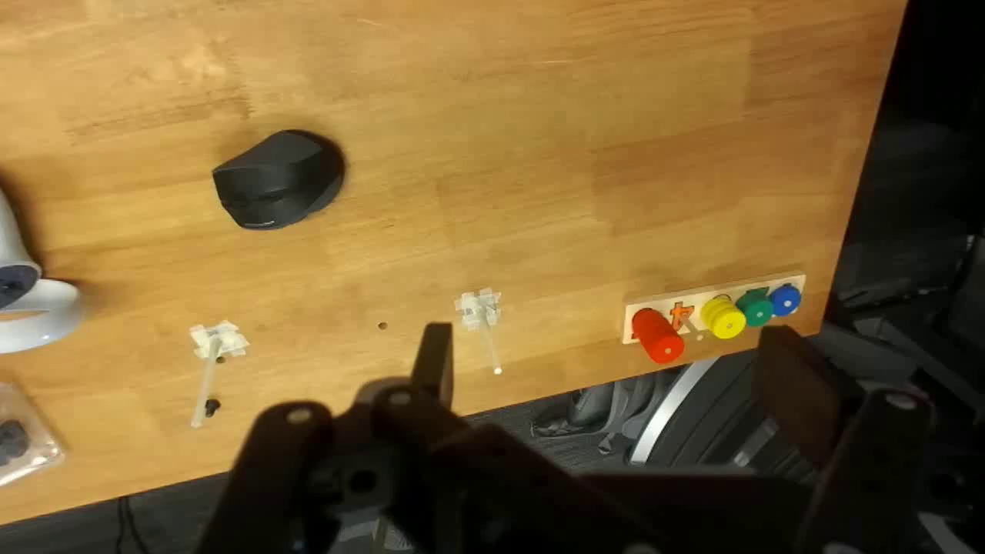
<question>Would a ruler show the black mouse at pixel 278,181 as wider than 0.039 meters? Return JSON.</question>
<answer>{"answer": true}</answer>
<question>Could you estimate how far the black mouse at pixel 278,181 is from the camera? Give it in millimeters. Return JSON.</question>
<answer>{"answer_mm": 436}</answer>
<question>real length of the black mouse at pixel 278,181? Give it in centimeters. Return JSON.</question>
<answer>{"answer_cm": 10.2}</answer>
